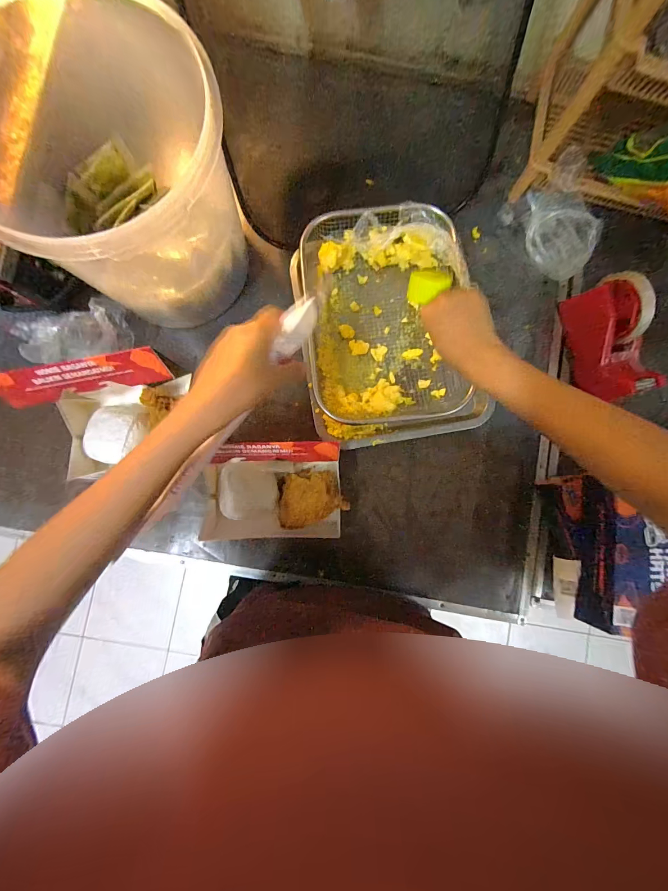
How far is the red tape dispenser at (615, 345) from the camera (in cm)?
47.5
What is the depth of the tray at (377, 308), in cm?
49.0
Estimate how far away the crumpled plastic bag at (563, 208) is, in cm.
50.9
